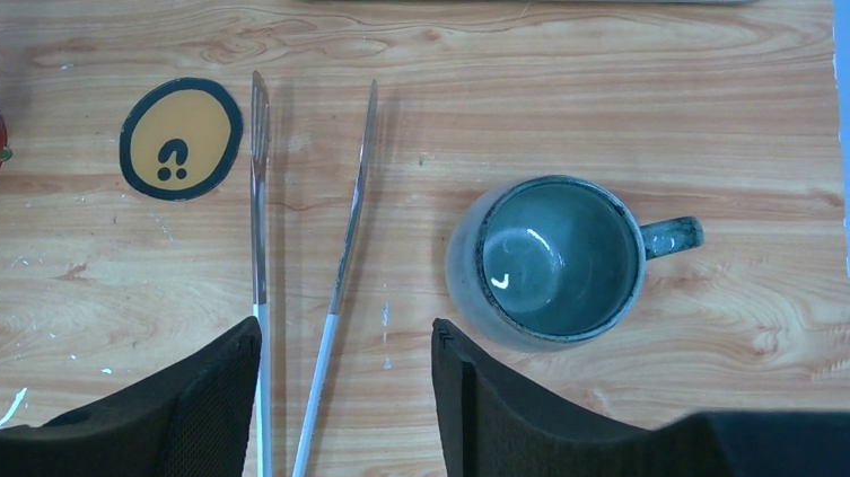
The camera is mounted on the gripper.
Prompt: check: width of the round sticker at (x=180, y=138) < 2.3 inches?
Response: no

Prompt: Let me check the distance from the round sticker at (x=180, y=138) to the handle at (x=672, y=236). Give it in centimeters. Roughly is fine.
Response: 30 centimeters

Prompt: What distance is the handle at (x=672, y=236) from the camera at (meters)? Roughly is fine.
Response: 0.24 meters

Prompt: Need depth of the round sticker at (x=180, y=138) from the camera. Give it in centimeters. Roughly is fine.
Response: 33 centimeters

